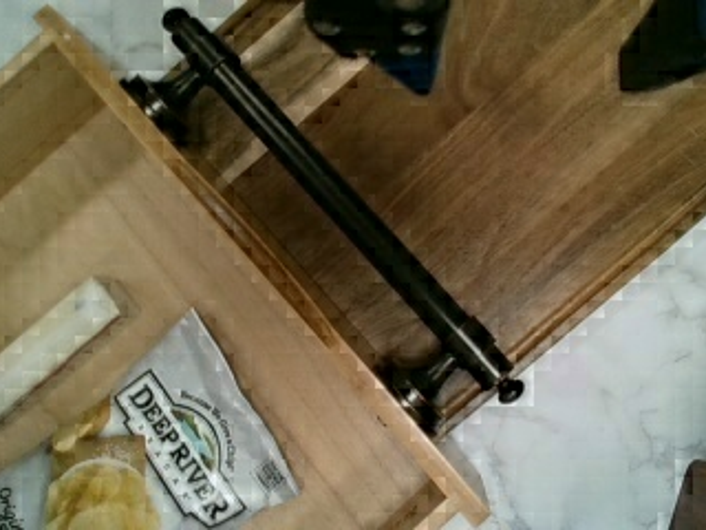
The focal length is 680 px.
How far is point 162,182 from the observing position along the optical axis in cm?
46.3

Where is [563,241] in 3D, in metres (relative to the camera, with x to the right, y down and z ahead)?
(0.137, -0.015, 0.437)

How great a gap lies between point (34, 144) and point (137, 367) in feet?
0.52

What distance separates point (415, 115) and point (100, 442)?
283 millimetres

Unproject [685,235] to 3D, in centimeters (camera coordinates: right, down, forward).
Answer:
(21.4, -1.9, 42.8)

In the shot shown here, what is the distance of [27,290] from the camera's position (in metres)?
0.47

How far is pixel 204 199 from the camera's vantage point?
380 millimetres

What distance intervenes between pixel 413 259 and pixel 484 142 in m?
0.12

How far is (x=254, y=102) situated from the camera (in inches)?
15.60

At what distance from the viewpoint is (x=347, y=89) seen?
0.47 m

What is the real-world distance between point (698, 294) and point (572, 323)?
0.09m

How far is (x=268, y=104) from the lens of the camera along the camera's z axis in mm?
398

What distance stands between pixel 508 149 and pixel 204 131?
20.8 centimetres

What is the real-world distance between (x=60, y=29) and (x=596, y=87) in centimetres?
32.8

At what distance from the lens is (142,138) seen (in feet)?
1.25

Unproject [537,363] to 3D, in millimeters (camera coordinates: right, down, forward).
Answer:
(122, 65, 445)

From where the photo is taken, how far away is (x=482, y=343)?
1.209 feet

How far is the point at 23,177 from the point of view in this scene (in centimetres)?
47.2
